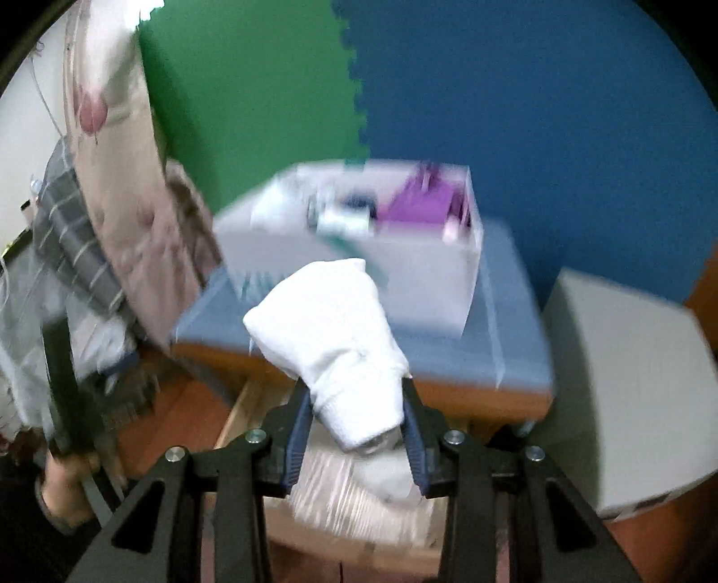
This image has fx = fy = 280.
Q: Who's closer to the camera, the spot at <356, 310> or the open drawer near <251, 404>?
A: the spot at <356, 310>
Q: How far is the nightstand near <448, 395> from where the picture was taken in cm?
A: 23.5 cm
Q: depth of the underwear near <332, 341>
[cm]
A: 10.6 cm
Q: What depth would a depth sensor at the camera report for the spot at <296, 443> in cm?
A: 8.1 cm
